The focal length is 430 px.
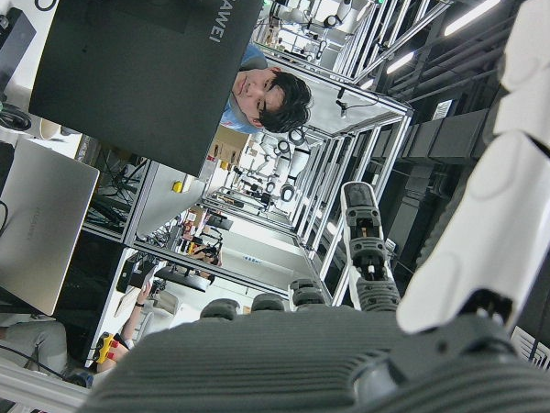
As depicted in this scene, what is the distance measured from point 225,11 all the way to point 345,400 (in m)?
0.696

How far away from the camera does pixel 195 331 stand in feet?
0.307

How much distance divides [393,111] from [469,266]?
2315 mm

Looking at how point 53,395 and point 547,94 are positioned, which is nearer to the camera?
point 547,94

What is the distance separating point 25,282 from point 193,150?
508mm

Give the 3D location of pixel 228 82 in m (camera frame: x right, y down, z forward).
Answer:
(-0.074, -0.200, 0.684)

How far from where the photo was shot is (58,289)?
0.860 m

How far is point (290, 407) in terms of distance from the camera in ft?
0.244

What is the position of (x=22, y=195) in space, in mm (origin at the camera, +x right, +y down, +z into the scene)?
(-524, -24, 887)

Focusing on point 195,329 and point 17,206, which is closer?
point 195,329

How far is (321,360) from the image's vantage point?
0.085 meters

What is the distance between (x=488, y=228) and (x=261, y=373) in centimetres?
5.0

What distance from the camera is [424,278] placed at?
84mm

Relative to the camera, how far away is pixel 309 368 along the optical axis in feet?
0.270

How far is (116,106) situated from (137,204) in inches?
59.93

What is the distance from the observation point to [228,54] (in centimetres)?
67.9

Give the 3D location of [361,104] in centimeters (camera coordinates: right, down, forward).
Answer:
(46.7, -55.2, 228.7)

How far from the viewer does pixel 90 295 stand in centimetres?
235.1

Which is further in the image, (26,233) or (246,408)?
(26,233)

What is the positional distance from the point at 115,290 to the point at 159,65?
6.053 feet

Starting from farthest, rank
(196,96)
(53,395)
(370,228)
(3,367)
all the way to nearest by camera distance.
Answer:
1. (196,96)
2. (3,367)
3. (53,395)
4. (370,228)

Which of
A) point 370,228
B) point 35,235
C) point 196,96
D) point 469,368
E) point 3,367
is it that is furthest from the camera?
point 35,235

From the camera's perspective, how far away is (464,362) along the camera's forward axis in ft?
0.231
